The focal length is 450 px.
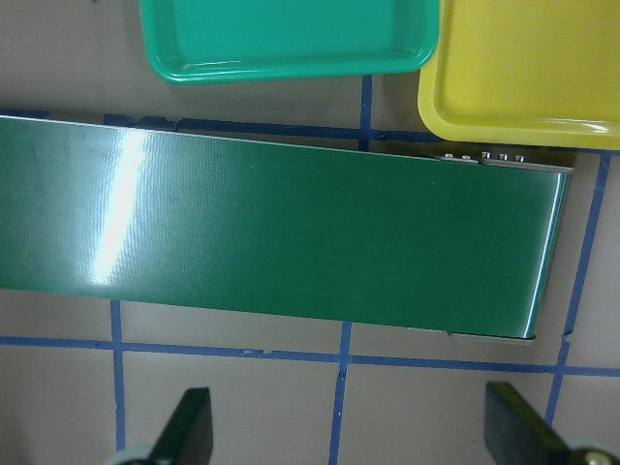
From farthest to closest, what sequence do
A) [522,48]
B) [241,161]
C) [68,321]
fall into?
[68,321]
[522,48]
[241,161]

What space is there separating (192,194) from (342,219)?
0.415 ft

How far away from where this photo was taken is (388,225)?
37.9 centimetres

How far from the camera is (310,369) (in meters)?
0.49

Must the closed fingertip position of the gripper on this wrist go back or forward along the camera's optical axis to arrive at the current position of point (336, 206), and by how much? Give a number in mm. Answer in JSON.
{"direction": "forward", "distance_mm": 215}

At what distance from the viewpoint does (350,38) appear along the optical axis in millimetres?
406

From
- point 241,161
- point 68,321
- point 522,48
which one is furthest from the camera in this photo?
point 68,321

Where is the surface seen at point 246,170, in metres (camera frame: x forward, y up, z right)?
(0.368, 0.051, -0.053)

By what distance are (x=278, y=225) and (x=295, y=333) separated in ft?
0.50

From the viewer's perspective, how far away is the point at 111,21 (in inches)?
16.09

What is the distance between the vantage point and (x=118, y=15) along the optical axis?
0.41 metres

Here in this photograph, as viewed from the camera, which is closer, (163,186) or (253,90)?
(163,186)

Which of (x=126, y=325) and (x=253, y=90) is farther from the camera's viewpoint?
(x=126, y=325)

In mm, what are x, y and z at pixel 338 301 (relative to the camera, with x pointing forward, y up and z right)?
(396, -61, 23)

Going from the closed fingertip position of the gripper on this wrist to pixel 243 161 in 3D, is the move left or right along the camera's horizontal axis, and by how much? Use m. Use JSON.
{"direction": "left", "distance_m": 0.067}

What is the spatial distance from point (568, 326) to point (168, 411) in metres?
0.45

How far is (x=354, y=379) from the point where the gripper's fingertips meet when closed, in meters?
0.35

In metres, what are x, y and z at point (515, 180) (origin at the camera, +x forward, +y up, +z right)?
(0.371, 0.043, 0.168)

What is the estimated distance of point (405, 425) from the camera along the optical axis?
507 millimetres

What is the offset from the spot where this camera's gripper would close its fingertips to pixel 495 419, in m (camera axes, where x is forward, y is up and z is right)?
(-0.023, 0.001, 0.044)

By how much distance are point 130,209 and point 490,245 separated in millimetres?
306

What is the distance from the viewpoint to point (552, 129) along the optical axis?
40.7cm

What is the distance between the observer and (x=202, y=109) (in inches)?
16.80

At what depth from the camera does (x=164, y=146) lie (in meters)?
0.36

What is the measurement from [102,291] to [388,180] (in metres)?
0.27

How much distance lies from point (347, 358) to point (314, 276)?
0.467 feet

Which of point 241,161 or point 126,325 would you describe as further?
point 126,325
